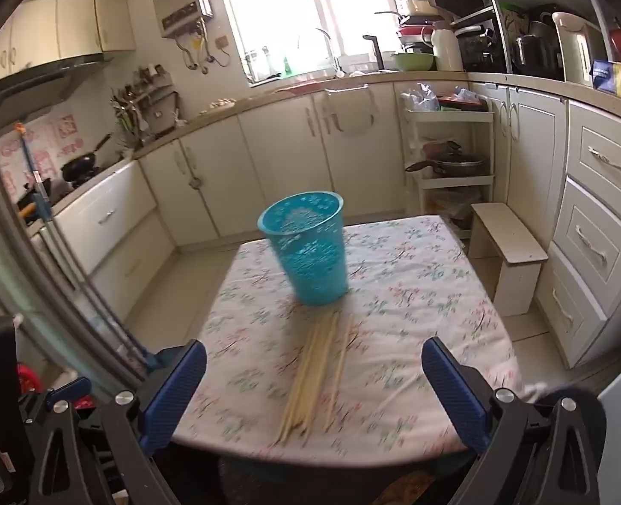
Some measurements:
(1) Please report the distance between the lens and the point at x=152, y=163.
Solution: Roughly 51.1 inches.
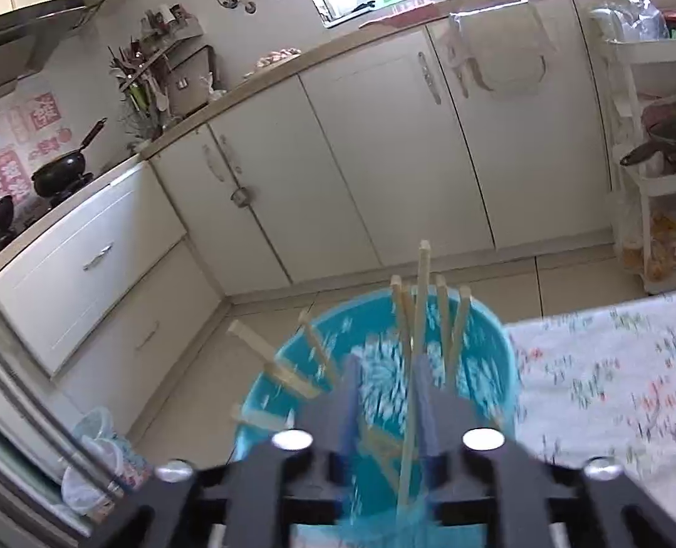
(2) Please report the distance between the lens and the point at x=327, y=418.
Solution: Roughly 3.7 inches.
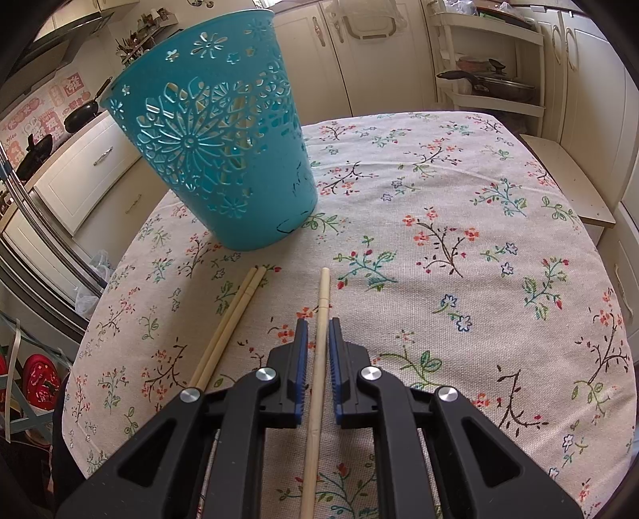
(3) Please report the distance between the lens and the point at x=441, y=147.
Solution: Roughly 8.2 inches.
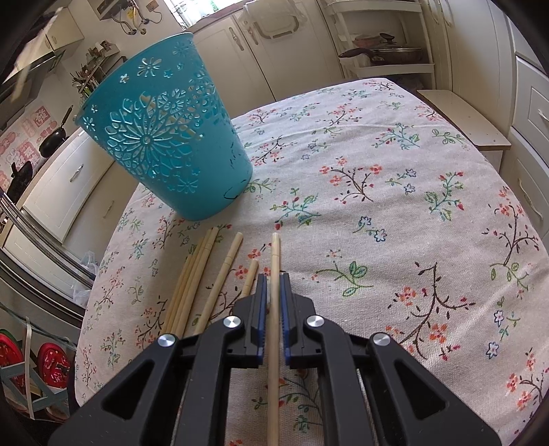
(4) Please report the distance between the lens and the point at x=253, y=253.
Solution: Roughly 6.1 inches.
